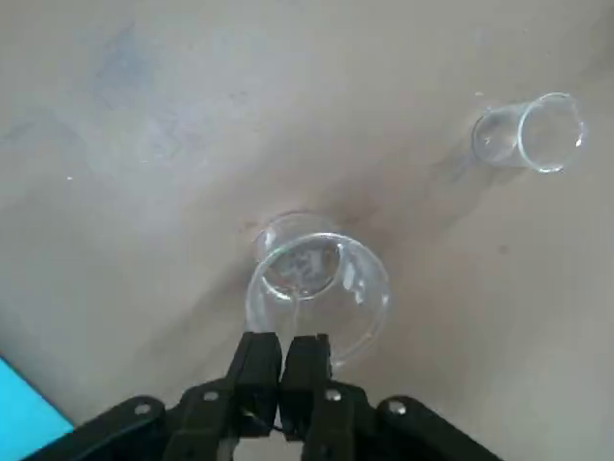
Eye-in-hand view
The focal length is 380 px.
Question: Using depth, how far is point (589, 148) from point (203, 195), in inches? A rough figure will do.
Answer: 13 in

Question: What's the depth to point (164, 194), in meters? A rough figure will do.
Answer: 0.27 m

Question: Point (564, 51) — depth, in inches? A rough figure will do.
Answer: 12 in

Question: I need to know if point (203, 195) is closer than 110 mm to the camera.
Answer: No

